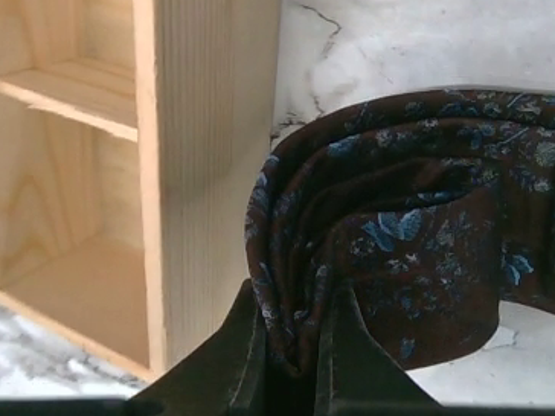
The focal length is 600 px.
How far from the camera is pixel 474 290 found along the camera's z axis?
0.481 ft

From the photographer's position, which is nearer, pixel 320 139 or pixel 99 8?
pixel 320 139

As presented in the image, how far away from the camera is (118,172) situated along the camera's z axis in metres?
0.24

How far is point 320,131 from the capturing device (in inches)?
5.88

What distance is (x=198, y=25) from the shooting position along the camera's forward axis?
148 mm

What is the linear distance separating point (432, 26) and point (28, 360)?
0.973 feet

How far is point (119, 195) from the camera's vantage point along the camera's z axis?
0.24 meters

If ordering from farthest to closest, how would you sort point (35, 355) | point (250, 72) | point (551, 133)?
1. point (35, 355)
2. point (250, 72)
3. point (551, 133)

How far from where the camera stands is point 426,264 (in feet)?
0.47

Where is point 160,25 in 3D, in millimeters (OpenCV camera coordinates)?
(-26, -41, 137)

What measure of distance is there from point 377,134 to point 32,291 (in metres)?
0.14

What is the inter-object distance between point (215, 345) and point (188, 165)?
7.0 cm

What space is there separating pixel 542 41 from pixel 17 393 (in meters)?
0.35

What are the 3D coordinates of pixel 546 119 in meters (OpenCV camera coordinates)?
(0.066, -0.022, 0.142)

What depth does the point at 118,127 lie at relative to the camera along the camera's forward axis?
0.17 m

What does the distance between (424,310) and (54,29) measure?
0.493 feet

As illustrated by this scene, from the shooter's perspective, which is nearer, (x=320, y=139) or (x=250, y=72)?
(x=320, y=139)

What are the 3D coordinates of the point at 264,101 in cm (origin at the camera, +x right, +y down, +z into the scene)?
(-0.4, -3.3, 18.5)

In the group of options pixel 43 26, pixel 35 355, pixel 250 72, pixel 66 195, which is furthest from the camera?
pixel 35 355

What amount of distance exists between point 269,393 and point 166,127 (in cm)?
8.4

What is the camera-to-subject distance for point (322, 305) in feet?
0.41

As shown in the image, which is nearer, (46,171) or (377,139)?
(377,139)

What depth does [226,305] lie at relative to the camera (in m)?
0.20
